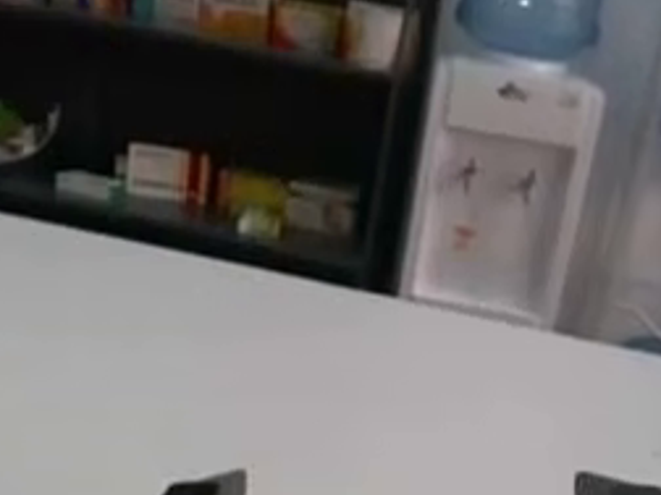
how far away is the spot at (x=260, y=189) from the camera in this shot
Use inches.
76.0 inches
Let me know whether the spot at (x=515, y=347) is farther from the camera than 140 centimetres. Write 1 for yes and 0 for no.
0
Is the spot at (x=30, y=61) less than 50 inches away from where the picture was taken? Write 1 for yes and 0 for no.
0
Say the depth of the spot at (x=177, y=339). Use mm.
539 millimetres
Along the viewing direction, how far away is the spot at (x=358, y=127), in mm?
1935 millimetres
